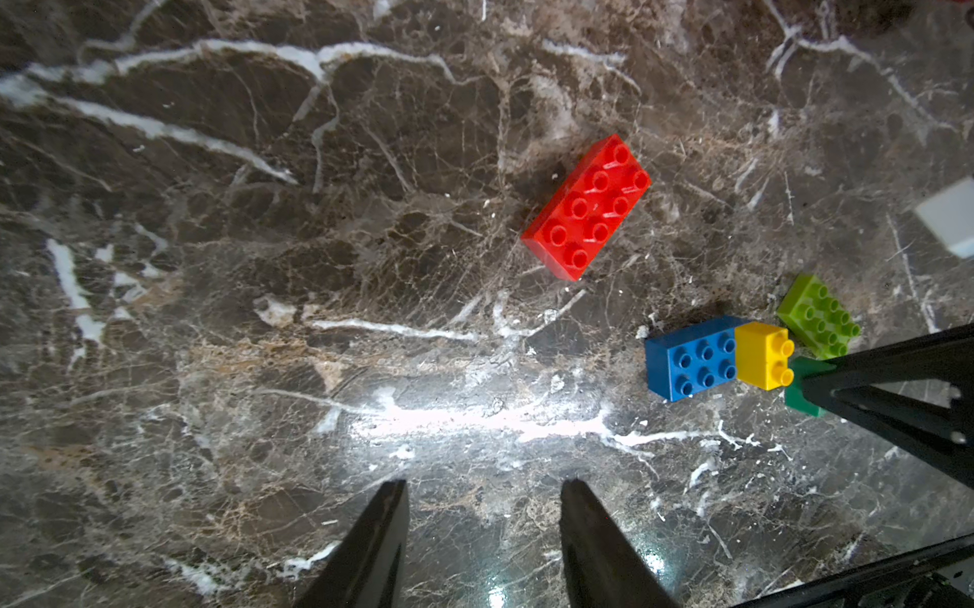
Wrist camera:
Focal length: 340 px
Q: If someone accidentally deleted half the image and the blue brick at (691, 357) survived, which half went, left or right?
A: Left.
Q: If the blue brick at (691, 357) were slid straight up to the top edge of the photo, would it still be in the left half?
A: No.
